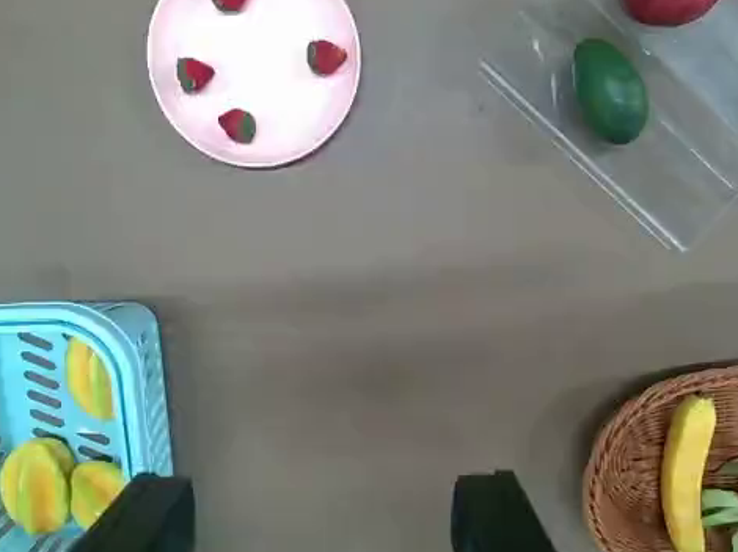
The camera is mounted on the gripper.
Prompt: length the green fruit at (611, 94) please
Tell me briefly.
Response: It's about 10 centimeters long.

